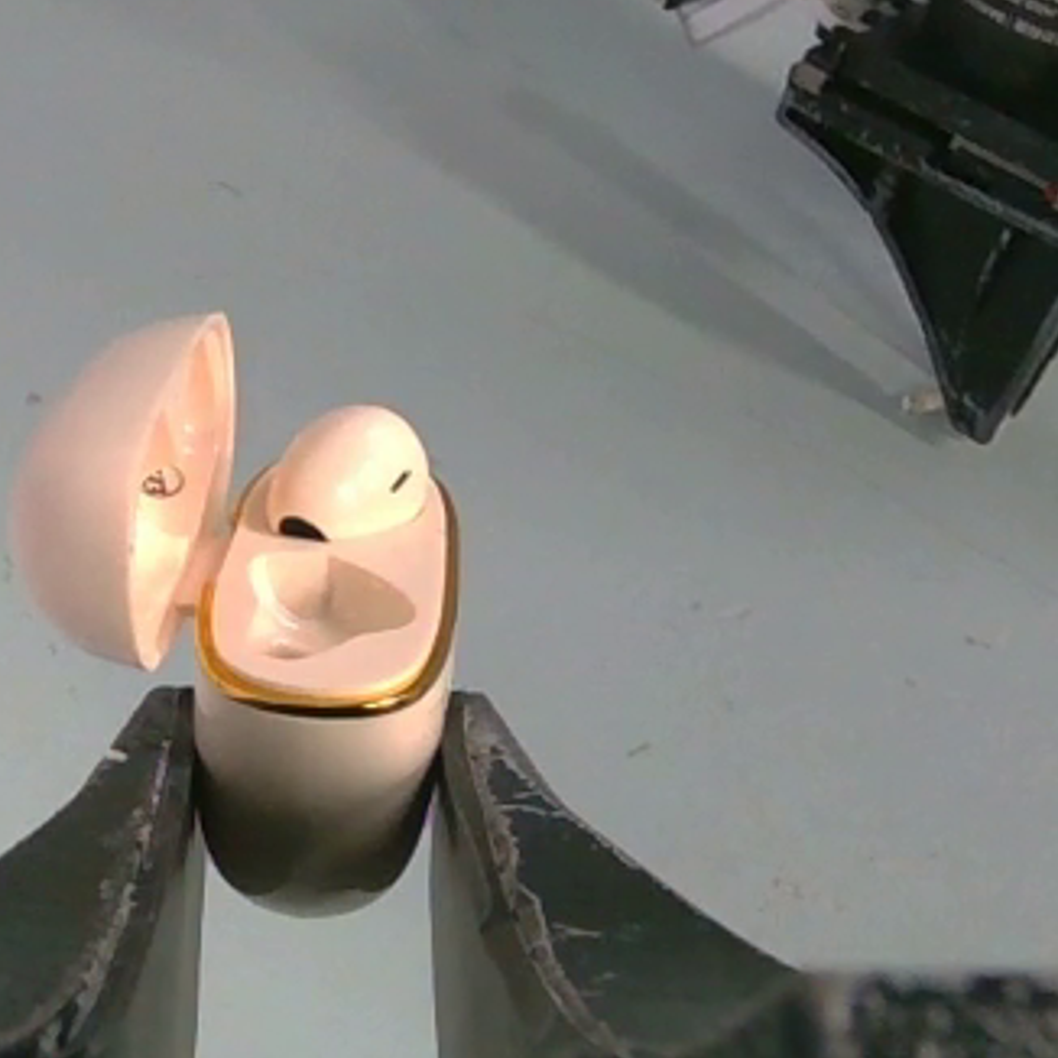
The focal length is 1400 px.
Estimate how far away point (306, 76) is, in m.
0.509
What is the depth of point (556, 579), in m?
0.416
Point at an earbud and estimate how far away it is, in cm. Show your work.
Pixel: (352, 481)
Opposite edges: (270, 480), (425, 465)
Apparent span = √((425 - 270)² + (480 - 465)²) = 156 px
True span ≈ 1.6 cm
Distance from the camera = focal length × true span / apparent span = 1400 × 1.6 / 156 = 14.4 cm
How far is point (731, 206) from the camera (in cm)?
48.7
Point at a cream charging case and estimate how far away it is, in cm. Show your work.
Pixel: (141, 553)
Opposite edges: (105, 352), (421, 811)
Apparent span = √((421 - 105)² + (811 - 352)²) = 557 px
True span ≈ 5.0 cm
Distance from the camera = focal length × true span / apparent span = 1400 × 5.0 / 557 = 12.6 cm
